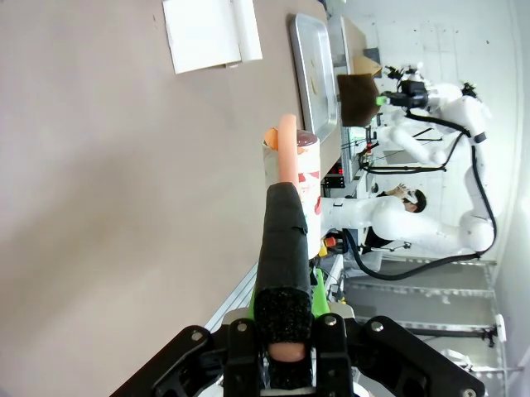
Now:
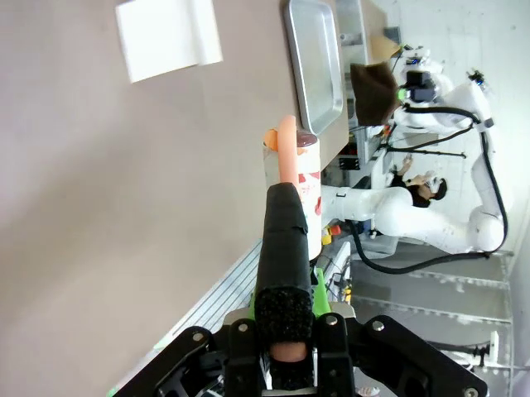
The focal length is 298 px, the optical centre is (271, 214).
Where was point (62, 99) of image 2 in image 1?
[114, 77]
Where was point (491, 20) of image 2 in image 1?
[466, 36]
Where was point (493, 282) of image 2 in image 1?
[479, 291]
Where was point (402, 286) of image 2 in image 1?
[389, 302]
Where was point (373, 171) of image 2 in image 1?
[357, 188]
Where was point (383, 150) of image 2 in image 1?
[365, 169]
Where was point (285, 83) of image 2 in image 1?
[292, 93]
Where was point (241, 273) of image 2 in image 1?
[248, 282]
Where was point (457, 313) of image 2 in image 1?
[445, 323]
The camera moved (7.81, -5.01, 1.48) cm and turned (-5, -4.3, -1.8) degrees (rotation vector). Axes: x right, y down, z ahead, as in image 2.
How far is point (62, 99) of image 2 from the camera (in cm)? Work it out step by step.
Same point in image 1: (114, 77)
Lens distortion: too large to triangulate
Depth ≈ 24.1 cm
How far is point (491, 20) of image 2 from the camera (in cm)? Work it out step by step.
Same point in image 1: (466, 36)
Lens distortion: too large to triangulate
Depth ≈ 245.8 cm
